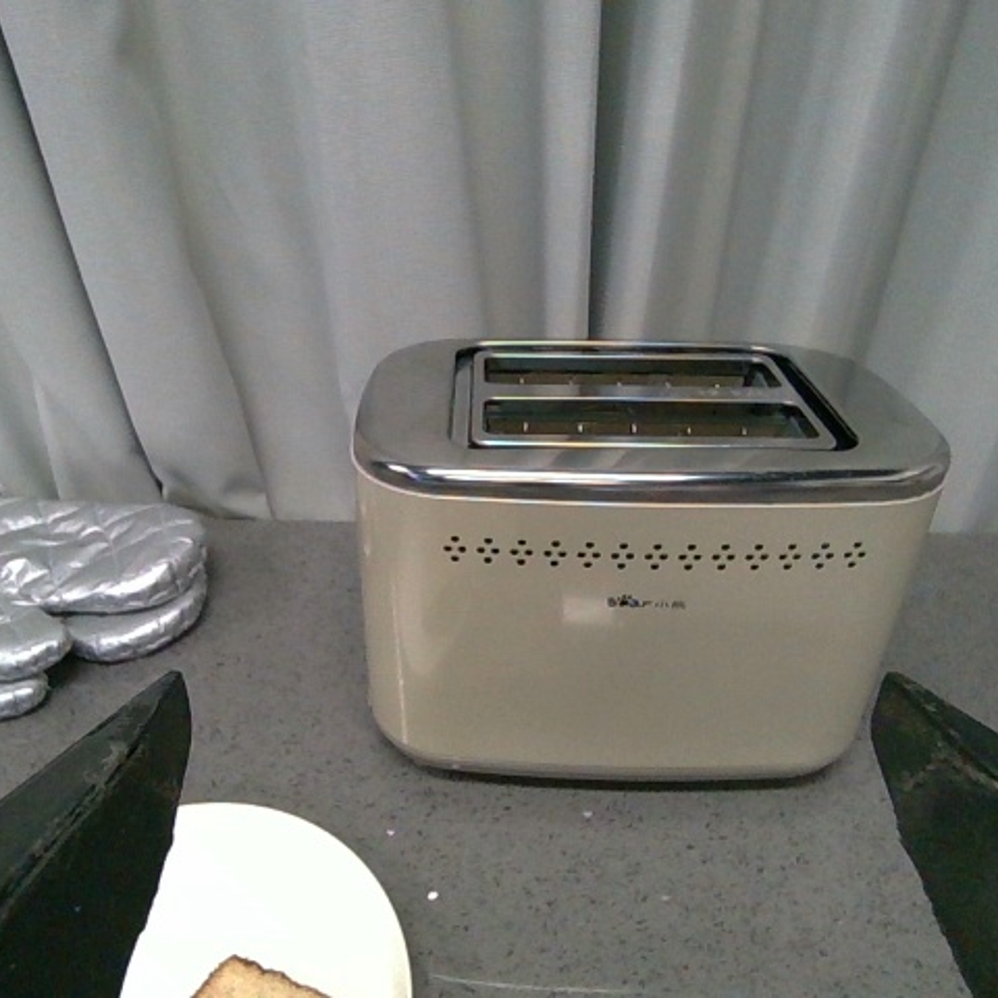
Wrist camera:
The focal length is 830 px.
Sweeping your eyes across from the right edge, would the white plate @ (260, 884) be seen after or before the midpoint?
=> after
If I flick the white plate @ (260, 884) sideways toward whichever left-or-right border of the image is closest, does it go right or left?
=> left
